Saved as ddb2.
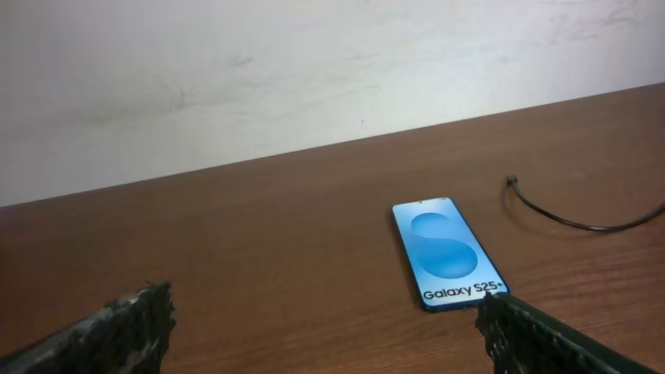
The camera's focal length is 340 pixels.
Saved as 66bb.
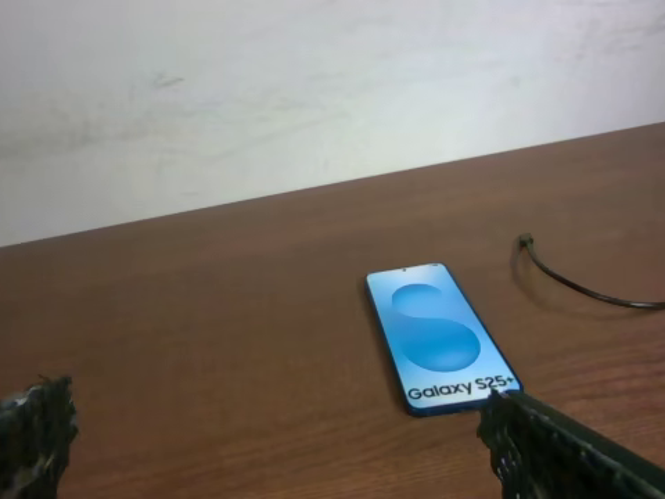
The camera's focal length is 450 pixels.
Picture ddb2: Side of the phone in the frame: right.
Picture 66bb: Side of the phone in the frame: right.
